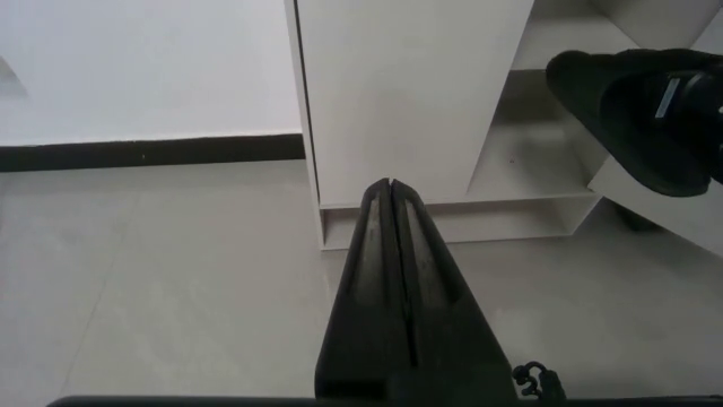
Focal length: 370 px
Prompt: Is the spot at <555, 278> more remote from the camera than the slippers near <644, 113>?
A. Yes
B. No
Response: A.

Prompt: Please determine whether the spot at <522, 136> is closer to the camera than the spot at <341, 136>.
A. No
B. Yes
Response: A.

Prompt: What's the distance to the spot at <119, 157> from the camera position?
A. 47.3 cm
B. 26.0 cm
C. 86.0 cm
D. 14.3 cm
Response: C.

Prompt: Report the point-to-point distance between the slippers near <644, 113> and the spot at <522, 136>.
A. 86.4 cm
B. 39.6 cm
C. 26.8 cm
D. 58.5 cm
Response: B.

Prompt: Find the depth of the spot at <628, 318>.
A. 127.3 cm
B. 41.2 cm
C. 72.4 cm
Response: C.

Prompt: Estimate depth: the spot at <444, 123>.
A. 53.8 cm
B. 15.7 cm
C. 29.1 cm
D. 99.6 cm
Response: A.

Prompt: From where this photo was taken, how far away is the spot at <181, 135>?
A. 145.0 cm
B. 84.4 cm
Response: B.

